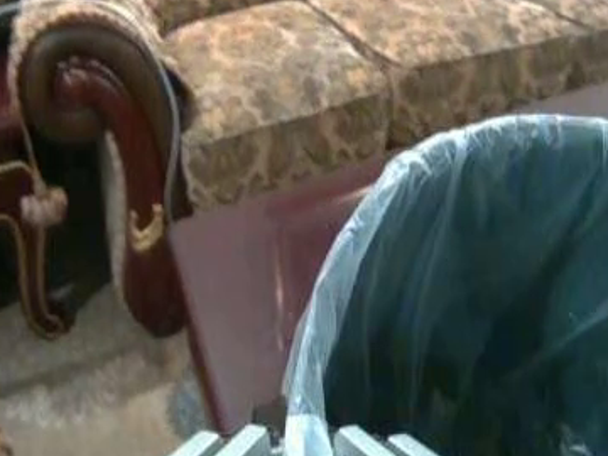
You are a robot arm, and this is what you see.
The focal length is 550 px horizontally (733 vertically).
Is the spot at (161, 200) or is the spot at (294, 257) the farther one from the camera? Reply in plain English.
The spot at (161, 200) is farther.
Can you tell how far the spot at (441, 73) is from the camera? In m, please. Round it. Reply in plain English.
Estimated at 1.4 meters.
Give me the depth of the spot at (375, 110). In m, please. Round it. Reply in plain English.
Depth: 1.4 meters.
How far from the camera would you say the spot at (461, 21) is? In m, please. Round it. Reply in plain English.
1.5 meters from the camera.
